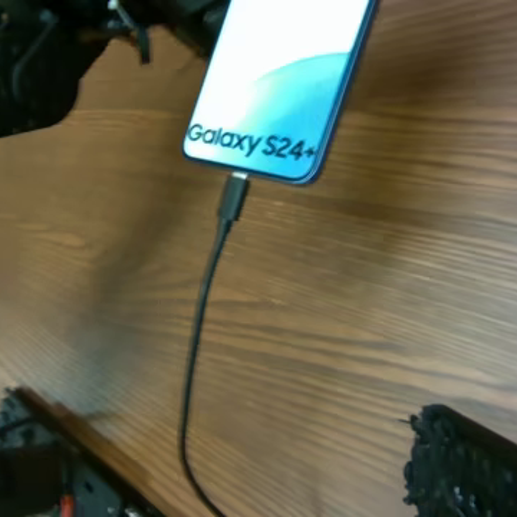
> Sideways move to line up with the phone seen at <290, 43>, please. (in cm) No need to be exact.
right by 4 cm
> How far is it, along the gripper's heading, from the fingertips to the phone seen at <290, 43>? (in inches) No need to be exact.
approximately 6 in
